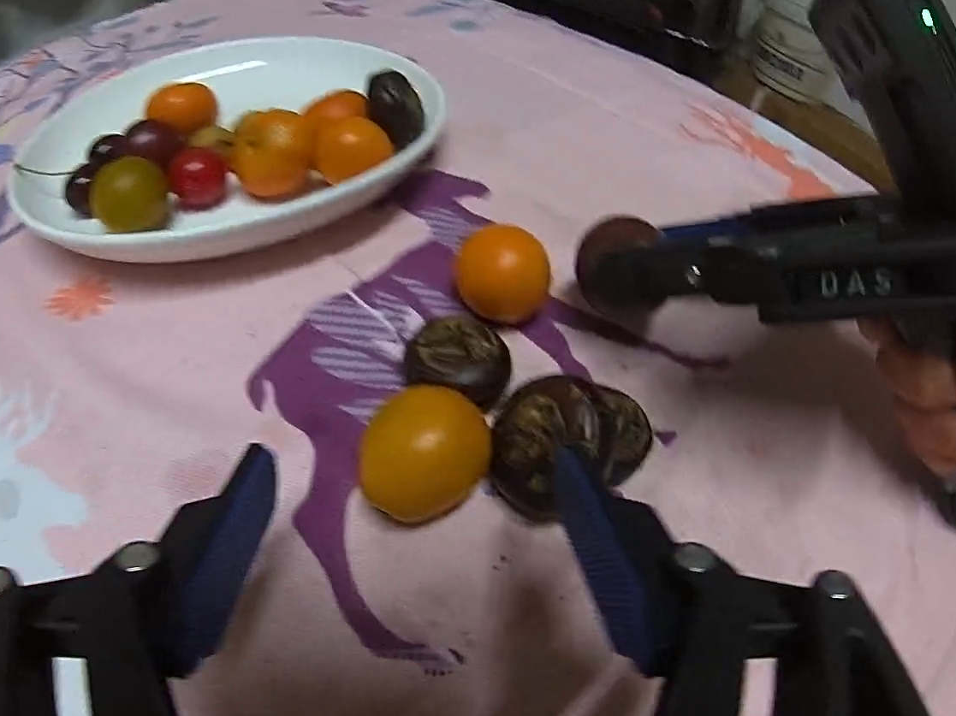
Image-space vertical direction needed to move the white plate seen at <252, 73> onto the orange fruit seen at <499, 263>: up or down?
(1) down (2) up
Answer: 1
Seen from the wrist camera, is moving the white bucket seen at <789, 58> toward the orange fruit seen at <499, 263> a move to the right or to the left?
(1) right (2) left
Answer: 2
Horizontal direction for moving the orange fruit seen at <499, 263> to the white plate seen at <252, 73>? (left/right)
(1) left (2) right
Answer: 1
